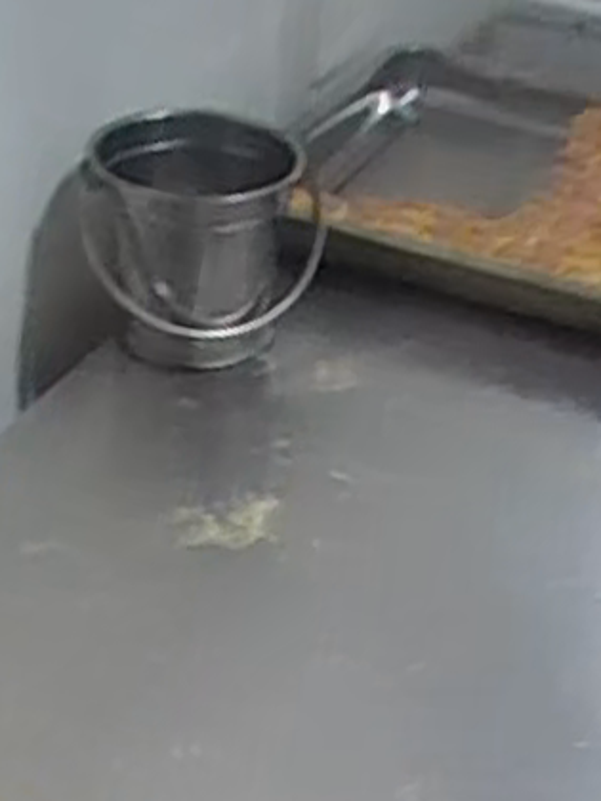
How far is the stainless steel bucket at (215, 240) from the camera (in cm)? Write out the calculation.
Opposite edges: (201, 109), (201, 370)
Real size ≈ 17.5 cm
Apparent size = 370 − 109 = 261 px
Focal length ≈ 1420 px
Depth = focal length × real size ÷ apparent size = 1420 × 17.5 ÷ 261 = 95.2 cm
